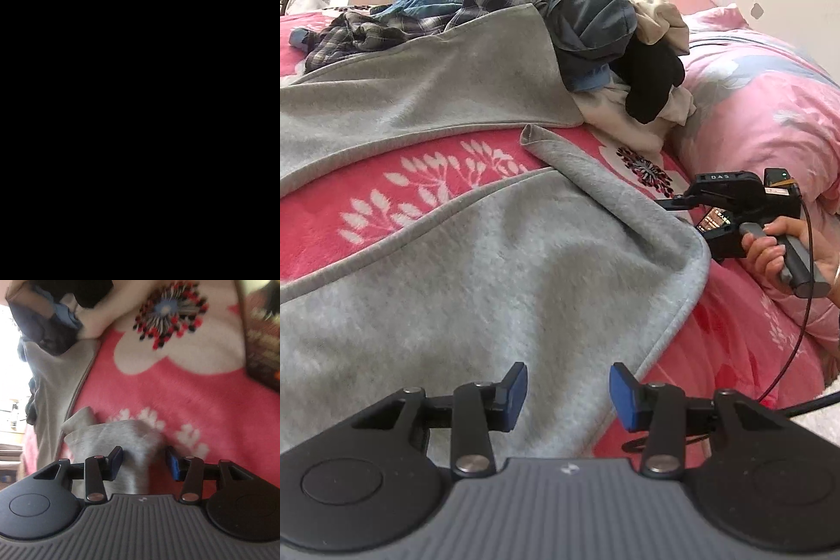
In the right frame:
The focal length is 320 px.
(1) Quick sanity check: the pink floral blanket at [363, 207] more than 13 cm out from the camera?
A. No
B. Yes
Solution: B
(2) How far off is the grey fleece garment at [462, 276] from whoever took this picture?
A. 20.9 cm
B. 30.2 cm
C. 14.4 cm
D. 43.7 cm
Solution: A
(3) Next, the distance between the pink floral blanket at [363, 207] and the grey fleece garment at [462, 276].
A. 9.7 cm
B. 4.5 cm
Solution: A
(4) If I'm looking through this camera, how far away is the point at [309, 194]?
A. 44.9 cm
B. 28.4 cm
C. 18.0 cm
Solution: C
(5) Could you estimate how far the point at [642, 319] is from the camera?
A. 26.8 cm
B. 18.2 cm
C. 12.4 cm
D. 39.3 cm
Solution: A
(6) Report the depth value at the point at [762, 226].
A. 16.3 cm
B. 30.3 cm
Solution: B
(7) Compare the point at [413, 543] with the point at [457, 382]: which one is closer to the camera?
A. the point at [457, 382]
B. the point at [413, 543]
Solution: B
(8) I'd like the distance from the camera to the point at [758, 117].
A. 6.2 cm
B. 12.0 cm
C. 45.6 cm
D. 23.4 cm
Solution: C
